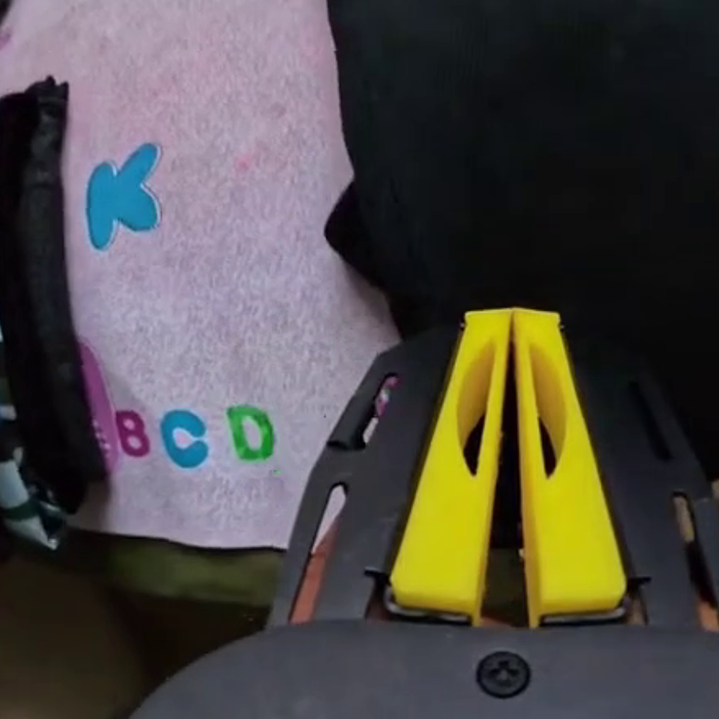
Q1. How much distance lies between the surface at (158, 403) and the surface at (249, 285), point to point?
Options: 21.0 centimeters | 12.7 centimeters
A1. 12.7 centimeters

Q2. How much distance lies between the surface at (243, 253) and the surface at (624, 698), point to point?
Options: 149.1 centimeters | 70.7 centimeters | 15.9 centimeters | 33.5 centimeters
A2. 33.5 centimeters

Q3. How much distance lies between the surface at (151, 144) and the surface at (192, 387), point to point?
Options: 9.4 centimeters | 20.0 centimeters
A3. 20.0 centimeters

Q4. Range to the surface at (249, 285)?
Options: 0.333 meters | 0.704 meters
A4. 0.333 meters

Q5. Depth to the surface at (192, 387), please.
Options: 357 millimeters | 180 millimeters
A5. 357 millimeters

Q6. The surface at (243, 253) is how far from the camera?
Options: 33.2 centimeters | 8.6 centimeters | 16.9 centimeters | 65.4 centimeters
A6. 33.2 centimeters

